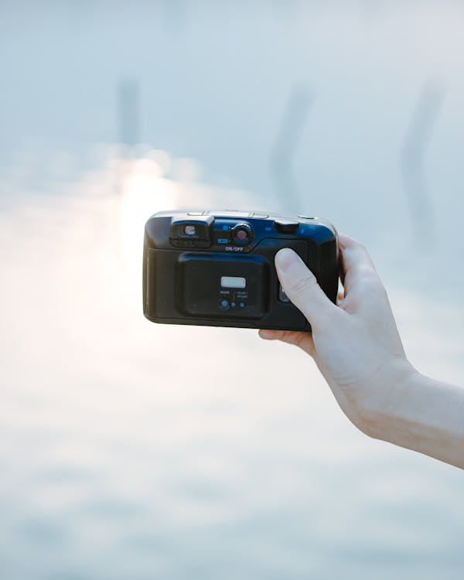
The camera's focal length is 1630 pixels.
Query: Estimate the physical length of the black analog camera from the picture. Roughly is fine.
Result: ~13 centimeters
